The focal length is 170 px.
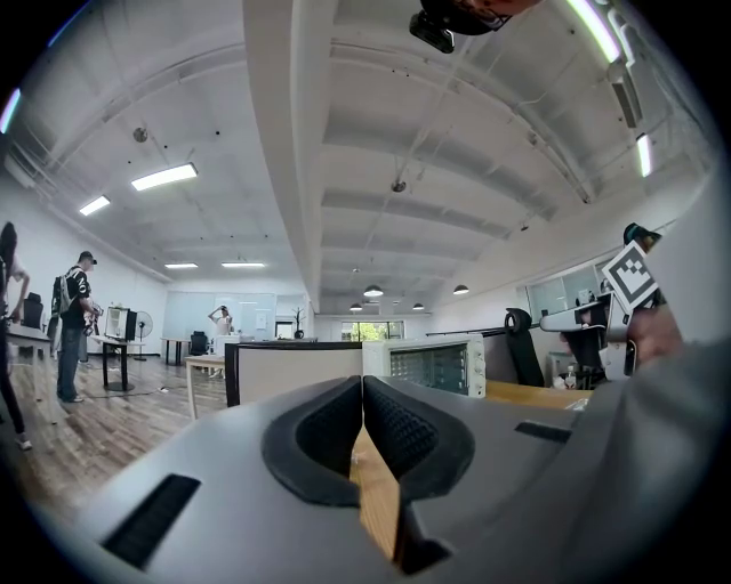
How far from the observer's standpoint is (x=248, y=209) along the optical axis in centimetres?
308.5

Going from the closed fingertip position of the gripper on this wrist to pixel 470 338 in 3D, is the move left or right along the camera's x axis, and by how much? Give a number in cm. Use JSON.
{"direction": "right", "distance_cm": 38.8}

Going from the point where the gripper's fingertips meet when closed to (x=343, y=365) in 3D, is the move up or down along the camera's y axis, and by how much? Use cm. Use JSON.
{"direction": "down", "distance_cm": 25.6}

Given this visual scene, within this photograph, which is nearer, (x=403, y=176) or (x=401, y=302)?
(x=403, y=176)

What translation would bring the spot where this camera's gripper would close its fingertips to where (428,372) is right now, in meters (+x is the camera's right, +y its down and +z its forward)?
(0.314, 0.316, 0.624)

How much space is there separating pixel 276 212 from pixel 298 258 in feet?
6.093

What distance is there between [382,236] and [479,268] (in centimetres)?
357.9

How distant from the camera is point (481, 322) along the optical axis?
16.236 ft

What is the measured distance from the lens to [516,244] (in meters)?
3.922

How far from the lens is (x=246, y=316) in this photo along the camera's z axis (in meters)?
4.418

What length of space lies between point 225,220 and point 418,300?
6634 millimetres

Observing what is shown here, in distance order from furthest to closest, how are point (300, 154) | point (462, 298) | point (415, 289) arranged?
point (415, 289), point (462, 298), point (300, 154)

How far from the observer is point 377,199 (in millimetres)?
3192

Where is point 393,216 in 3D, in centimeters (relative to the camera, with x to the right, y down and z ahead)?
(75.4, -175.7, 365.2)

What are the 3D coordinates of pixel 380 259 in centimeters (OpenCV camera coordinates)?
(65.2, -107.6, 530.1)

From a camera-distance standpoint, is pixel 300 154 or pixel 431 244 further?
pixel 431 244

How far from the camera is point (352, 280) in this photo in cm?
597.9

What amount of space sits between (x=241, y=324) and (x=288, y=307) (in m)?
1.456

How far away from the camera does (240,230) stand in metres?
3.701

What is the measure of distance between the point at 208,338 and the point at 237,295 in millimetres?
1532

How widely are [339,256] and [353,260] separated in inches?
20.34

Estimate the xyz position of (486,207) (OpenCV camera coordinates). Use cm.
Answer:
(286.5, -198.1, 316.3)

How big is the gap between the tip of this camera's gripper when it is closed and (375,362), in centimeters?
45.6

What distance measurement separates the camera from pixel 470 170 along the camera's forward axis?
7.513 feet

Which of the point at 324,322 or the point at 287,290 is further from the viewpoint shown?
the point at 324,322

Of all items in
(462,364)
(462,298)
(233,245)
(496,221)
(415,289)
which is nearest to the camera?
(462,364)

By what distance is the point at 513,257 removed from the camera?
405.9cm
